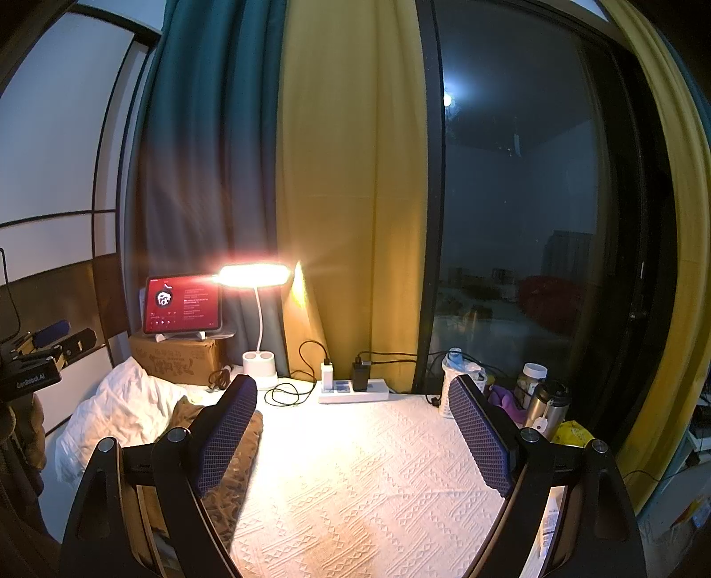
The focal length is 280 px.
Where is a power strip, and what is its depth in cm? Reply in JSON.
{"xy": [341, 394], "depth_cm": 65.9}
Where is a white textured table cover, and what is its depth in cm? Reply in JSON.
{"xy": [378, 488], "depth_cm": 40.7}
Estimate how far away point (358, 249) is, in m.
0.602
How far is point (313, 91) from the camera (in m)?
0.445
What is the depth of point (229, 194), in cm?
58.6
